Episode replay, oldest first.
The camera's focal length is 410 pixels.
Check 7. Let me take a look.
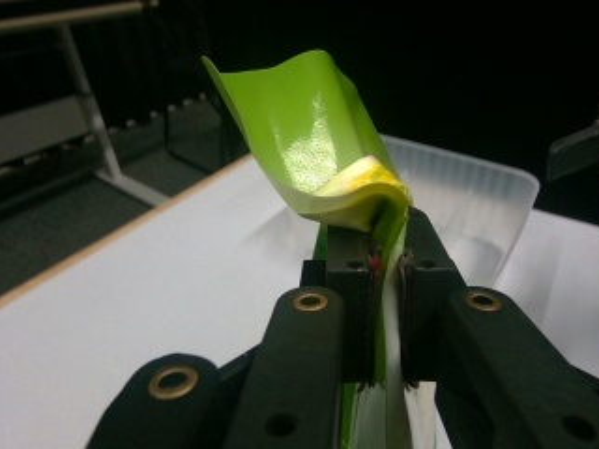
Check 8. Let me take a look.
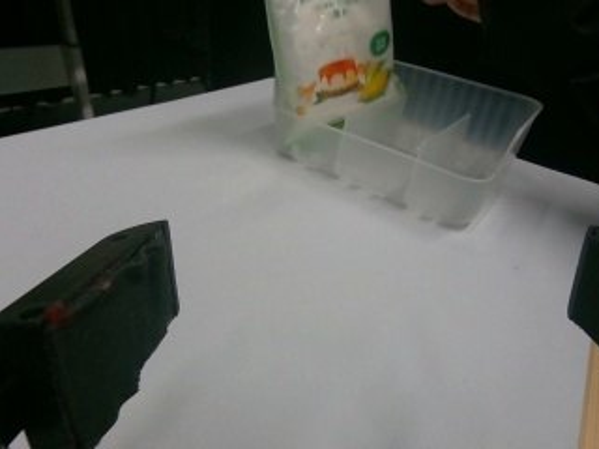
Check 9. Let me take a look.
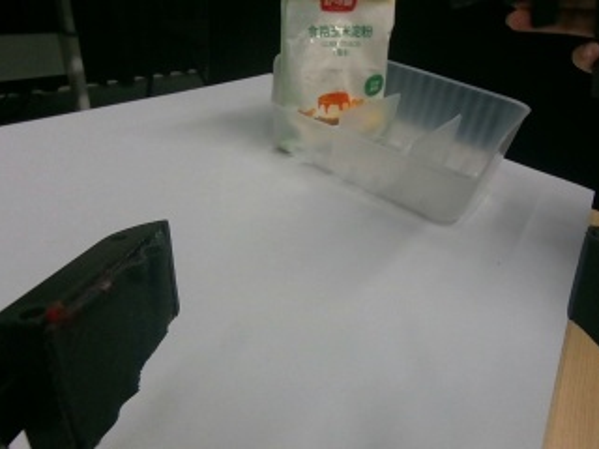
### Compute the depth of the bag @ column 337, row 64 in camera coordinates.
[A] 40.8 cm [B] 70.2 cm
A

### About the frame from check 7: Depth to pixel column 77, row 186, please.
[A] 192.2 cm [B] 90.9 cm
A

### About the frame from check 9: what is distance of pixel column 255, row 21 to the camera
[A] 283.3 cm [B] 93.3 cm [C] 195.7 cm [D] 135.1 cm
D

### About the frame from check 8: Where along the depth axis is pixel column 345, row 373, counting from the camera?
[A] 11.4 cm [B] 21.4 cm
B

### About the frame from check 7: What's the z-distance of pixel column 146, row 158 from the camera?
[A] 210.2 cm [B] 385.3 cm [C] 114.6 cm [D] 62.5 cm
A

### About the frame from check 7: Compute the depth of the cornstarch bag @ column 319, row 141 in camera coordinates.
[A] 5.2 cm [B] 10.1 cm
B

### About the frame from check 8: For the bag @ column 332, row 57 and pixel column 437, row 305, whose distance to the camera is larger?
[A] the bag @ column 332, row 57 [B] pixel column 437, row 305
A

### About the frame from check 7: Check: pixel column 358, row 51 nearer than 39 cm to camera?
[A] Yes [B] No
B

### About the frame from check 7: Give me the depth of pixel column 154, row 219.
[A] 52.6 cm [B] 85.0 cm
A

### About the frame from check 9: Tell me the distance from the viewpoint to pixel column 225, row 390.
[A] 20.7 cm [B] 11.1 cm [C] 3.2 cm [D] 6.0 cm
A

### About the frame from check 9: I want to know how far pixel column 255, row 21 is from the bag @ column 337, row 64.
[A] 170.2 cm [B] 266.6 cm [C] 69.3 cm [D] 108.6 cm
D

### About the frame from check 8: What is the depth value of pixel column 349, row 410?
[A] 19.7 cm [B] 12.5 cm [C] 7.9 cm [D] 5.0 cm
A

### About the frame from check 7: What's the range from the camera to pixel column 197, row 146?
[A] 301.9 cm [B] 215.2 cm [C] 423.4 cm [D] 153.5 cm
B

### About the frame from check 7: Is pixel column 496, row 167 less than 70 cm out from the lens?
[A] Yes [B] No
A

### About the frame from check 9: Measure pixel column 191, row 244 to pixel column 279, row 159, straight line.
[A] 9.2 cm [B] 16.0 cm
B

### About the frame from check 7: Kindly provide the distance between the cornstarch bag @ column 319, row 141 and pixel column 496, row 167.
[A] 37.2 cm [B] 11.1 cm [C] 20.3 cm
A

